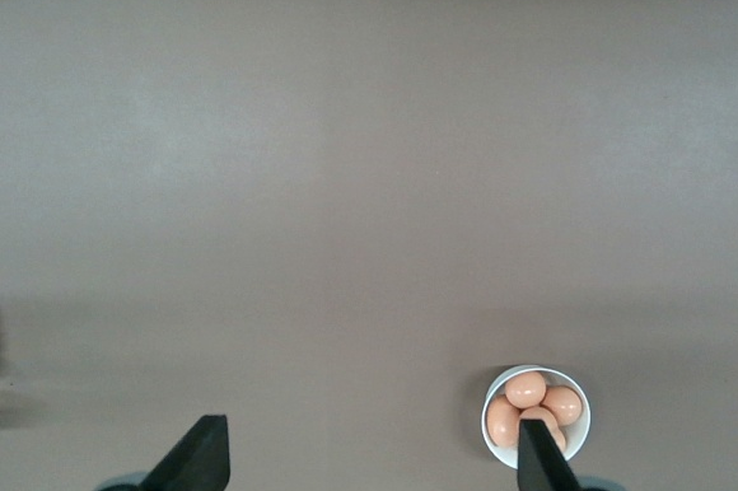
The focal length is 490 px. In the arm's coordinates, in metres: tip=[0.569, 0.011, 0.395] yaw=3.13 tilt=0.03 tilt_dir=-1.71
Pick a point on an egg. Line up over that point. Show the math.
Egg: pixel (524, 391)
Spot straight below the gripper: (396, 274)
Error right in the picture ~ 0.134 m
Error up in the picture ~ -0.118 m
Picture right, in the arm's axes = (cos(yaw), sin(yaw)) = (cos(3.13), sin(3.13)) = (-1.000, 0.012)
Picture up, in the arm's axes = (-sin(yaw), cos(yaw)) = (-0.012, -1.000)
Move = error right * picture right + error up * picture up = 0.134 * (-1.000, 0.012) + (-0.118) * (-0.012, -1.000) = (-0.133, 0.120) m
Target = tip + move = (0.569, 0.011) + (-0.133, 0.120) = (0.436, 0.131) m
Length of the move = sqrt((-0.133)**2 + 0.120**2) = 0.179 m
Already lined up (within 0.02 m)? 0.179 >= 0.02, so no
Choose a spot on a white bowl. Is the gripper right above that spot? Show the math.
White bowl: pixel (575, 433)
Spot straight below the gripper: (396, 274)
Error right in the picture ~ 0.192 m
Error up in the picture ~ -0.170 m
Picture right, in the arm's axes = (cos(yaw), sin(yaw)) = (cos(3.13), sin(3.13)) = (-1.000, 0.012)
Picture up, in the arm's axes = (-sin(yaw), cos(yaw)) = (-0.012, -1.000)
Move = error right * picture right + error up * picture up = 0.192 * (-1.000, 0.012) + (-0.170) * (-0.012, -1.000) = (-0.190, 0.172) m
Target = tip + move = (0.569, 0.011) + (-0.190, 0.172) = (0.379, 0.183) m
Length of the move = sqrt((-0.190)**2 + 0.172**2) = 0.256 m
Lined up (within 0.02 m)? 0.256 >= 0.02, so no
